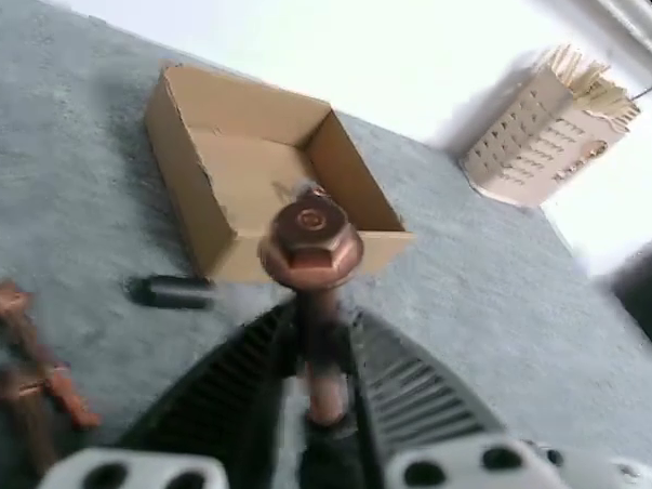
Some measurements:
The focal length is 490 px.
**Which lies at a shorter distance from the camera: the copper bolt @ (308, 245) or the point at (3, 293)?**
the copper bolt @ (308, 245)

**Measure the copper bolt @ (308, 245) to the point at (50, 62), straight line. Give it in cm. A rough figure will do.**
33 cm

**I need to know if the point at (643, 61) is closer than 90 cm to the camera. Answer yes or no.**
yes

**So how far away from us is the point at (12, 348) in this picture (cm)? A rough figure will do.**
21 cm

